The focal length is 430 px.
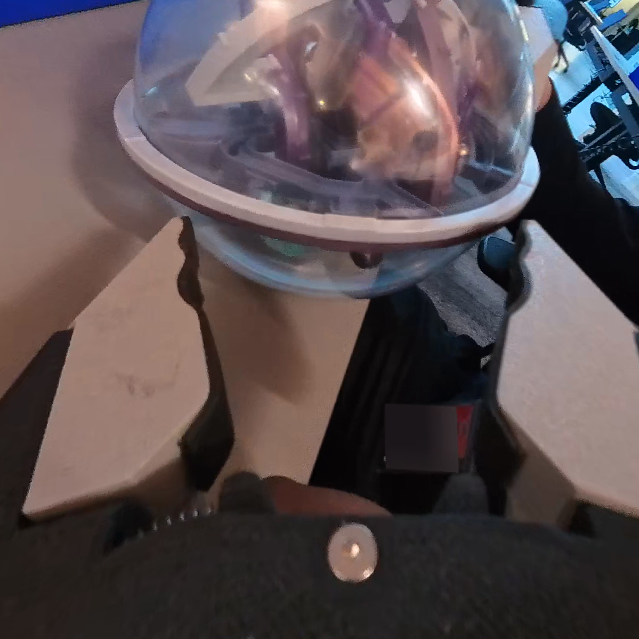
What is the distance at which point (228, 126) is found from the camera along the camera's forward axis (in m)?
0.115

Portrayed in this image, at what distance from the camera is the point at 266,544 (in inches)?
2.21

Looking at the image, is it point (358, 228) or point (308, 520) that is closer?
point (308, 520)

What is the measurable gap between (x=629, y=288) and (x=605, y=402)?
435 millimetres

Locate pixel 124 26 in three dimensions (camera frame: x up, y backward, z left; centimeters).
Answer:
(17.7, -24.5, 11.7)

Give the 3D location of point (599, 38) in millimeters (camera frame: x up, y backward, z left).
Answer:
(2128, -2781, -2134)

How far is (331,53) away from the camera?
10.8cm

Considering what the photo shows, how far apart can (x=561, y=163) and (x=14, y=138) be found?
1.312ft

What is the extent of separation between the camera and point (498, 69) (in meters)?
0.116

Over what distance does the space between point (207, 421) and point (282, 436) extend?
122 mm

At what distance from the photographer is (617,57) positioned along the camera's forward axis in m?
2.588

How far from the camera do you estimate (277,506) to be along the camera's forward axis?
0.554 feet

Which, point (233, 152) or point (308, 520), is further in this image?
point (233, 152)

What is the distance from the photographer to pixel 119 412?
0.076 meters

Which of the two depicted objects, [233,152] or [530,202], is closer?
[233,152]

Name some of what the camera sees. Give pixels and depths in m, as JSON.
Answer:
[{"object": "maze ball", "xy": [331, 96], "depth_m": 0.109}]

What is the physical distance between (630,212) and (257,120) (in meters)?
0.460

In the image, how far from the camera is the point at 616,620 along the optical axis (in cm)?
4.8
